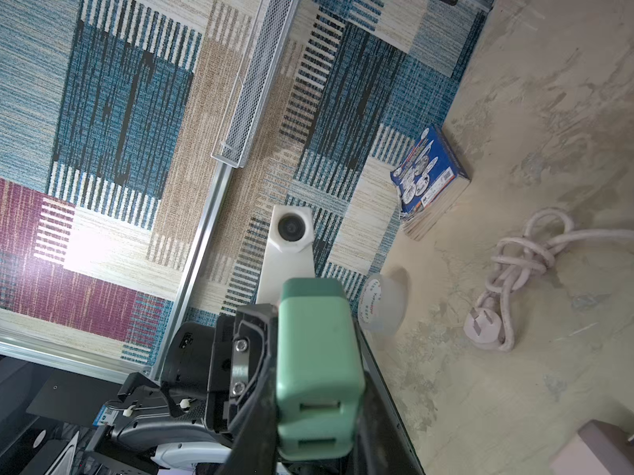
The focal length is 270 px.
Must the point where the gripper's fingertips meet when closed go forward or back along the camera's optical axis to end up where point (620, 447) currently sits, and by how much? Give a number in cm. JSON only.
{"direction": "forward", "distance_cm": 6.9}

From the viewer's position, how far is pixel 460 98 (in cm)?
50.2

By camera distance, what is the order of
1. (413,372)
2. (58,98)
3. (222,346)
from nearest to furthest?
(222,346), (413,372), (58,98)

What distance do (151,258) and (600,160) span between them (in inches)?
29.10

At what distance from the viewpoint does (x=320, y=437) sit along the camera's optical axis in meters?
0.082

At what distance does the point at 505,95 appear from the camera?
38.6cm

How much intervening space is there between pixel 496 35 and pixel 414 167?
23.6cm

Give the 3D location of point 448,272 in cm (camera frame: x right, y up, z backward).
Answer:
(18.9, -4.7, -38.5)

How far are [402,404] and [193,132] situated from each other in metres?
0.602

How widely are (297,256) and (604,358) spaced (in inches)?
9.39

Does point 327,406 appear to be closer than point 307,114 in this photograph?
Yes

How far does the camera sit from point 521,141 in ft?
1.094

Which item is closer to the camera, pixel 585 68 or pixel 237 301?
pixel 585 68

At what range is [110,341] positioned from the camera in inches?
25.25

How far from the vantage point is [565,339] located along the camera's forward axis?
8.90 inches

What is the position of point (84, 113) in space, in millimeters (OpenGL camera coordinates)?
(-465, 234, -530)

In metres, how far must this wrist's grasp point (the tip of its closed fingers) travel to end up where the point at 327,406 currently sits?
0.017

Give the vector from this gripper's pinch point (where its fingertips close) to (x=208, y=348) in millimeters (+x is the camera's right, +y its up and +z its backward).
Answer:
(-94, -43, -143)

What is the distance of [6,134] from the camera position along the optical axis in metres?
0.523

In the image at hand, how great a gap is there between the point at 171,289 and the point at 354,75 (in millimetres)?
614

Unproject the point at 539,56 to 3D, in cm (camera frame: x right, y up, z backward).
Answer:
(29.0, 22.1, -34.8)

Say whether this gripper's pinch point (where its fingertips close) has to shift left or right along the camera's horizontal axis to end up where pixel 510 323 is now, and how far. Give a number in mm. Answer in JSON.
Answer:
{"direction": "right", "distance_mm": 180}

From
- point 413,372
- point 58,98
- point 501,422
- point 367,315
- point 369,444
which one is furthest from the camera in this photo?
point 58,98

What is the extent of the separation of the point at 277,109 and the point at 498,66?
401 millimetres

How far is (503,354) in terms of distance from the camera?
273 mm

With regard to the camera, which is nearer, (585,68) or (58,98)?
(585,68)

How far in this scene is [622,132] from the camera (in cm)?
23.2
